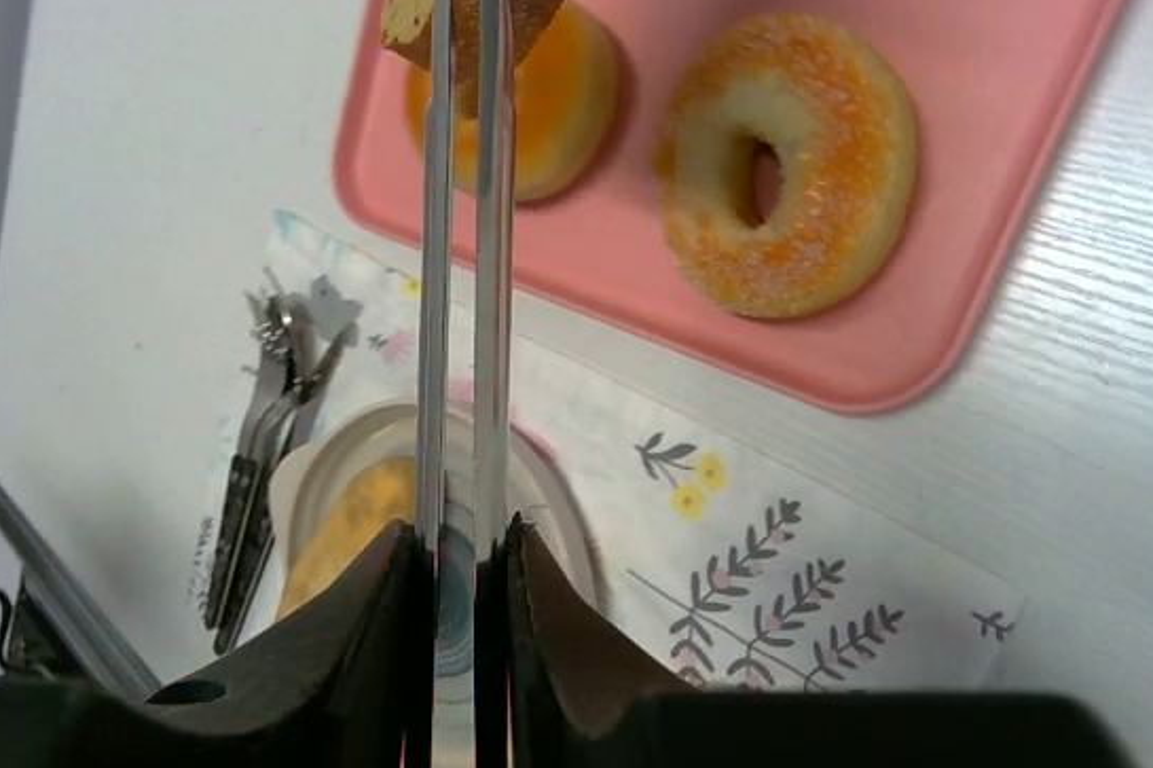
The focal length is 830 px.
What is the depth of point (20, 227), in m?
0.689
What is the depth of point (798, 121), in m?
0.252
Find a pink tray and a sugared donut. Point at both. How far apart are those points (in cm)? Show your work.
Pink tray: pixel (995, 17), depth: about 24.7 cm
Sugared donut: pixel (788, 81), depth: about 25.3 cm
Offset in the image plane: about 6.3 cm
Depth offset = 25.3 - 24.7 = 0.6 cm
Straight-line distance = sqrt(offset in the image plane^2 + depth offset^2) = sqrt(6.3^2 + 0.6^2) = 6.3 cm
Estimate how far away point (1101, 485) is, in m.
0.241
